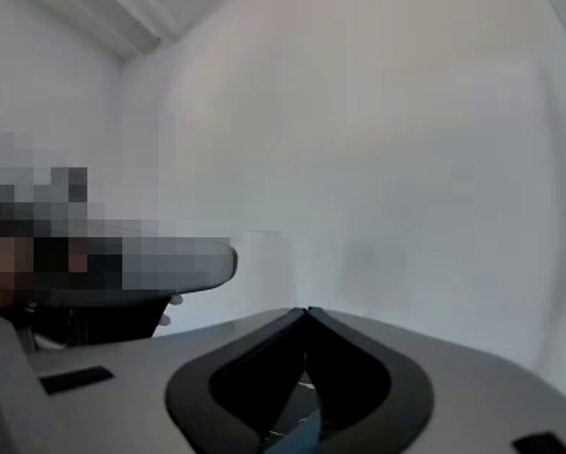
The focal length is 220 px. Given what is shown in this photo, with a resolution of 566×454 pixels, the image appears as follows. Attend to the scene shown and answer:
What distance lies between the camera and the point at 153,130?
3.049 feet

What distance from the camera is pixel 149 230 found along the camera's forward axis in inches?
36.91

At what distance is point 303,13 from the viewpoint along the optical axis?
0.679 m

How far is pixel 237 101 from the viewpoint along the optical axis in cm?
77.7

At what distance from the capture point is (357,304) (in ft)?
2.178

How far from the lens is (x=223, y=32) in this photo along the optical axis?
2.639 feet

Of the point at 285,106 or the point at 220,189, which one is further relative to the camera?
the point at 220,189

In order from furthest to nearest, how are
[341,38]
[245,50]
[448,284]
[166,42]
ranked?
[166,42] → [245,50] → [341,38] → [448,284]

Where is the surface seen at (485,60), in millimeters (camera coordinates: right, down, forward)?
(736, -605, 465)

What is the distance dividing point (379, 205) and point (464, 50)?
706 mm

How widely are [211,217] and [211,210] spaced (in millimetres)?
27

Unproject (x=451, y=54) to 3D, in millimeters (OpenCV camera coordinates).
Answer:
(603, -622, 510)

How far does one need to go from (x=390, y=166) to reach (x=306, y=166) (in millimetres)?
275

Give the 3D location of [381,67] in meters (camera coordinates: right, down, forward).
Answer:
(0.338, -0.559, 0.602)

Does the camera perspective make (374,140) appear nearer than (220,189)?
Yes

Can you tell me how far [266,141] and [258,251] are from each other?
47.2 cm

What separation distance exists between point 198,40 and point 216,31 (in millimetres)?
104

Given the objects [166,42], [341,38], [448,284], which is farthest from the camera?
[166,42]

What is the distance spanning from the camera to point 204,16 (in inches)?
33.53

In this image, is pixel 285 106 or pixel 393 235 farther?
pixel 285 106

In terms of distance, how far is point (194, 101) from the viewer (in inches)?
33.33

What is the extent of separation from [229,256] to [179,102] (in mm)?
1043

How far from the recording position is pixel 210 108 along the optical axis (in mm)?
818
